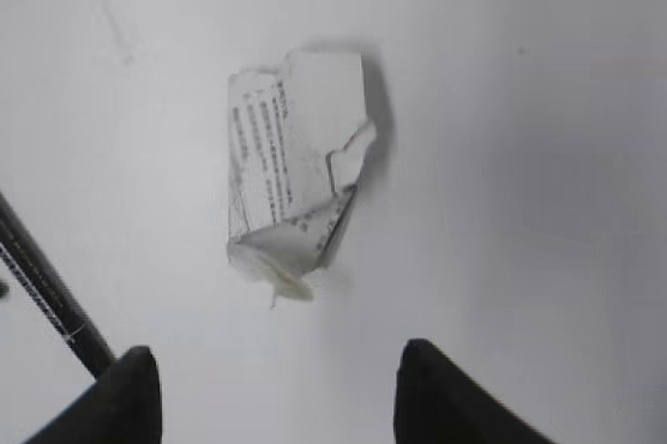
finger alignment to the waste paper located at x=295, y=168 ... 0.7cm to the right, 2.4cm up.
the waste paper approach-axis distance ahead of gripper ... 8.3cm.
